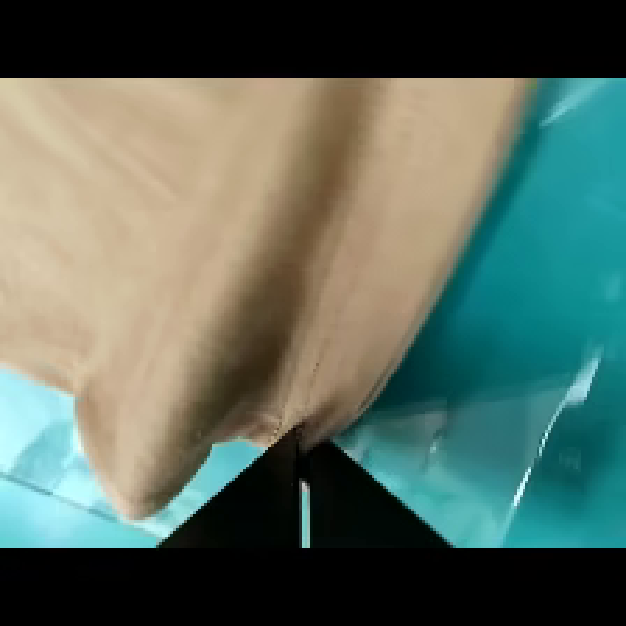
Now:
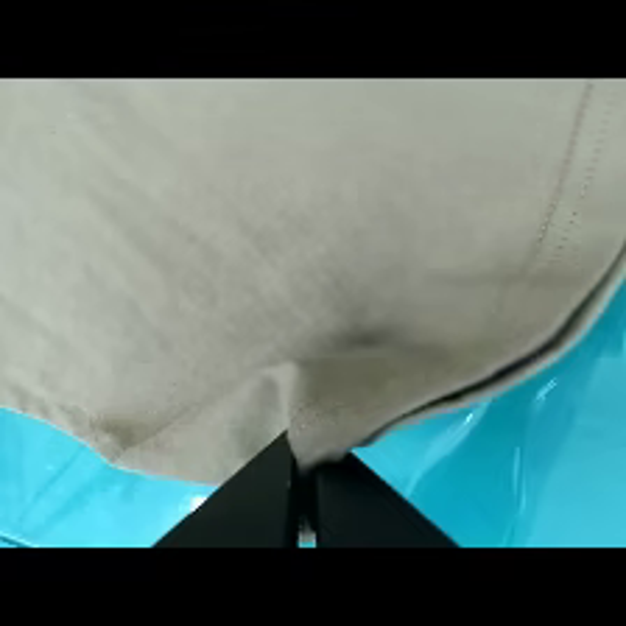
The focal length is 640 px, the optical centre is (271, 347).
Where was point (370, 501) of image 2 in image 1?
on the gripper
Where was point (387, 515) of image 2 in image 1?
on the gripper
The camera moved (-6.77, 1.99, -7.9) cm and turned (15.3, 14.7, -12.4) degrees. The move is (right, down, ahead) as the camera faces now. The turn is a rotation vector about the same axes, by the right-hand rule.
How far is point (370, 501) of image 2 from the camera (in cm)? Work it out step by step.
In image 1: it moves with the camera, so can't triangulate
Estimated depth ≈ 11.9 cm
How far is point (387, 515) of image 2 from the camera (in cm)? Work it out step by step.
In image 1: it moves with the camera, so can't triangulate
Estimated depth ≈ 11.4 cm
